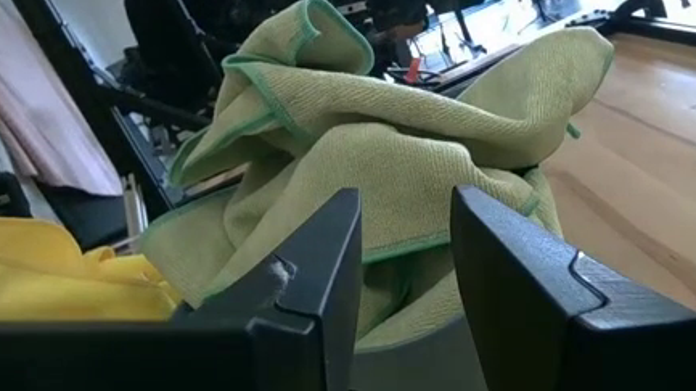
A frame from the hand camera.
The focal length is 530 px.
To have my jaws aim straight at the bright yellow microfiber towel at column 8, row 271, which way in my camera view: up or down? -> The gripper should go down.
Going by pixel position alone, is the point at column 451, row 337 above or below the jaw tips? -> In the image, the point at column 451, row 337 is below the jaw tips.
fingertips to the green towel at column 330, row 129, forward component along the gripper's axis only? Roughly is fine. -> Roughly 0.17 m.
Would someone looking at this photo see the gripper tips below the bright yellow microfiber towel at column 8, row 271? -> No.
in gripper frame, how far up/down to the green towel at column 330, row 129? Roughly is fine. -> It's 0.05 m down in the gripper's frame.
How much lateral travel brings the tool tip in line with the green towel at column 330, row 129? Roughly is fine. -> 0.03 m to the left or so.
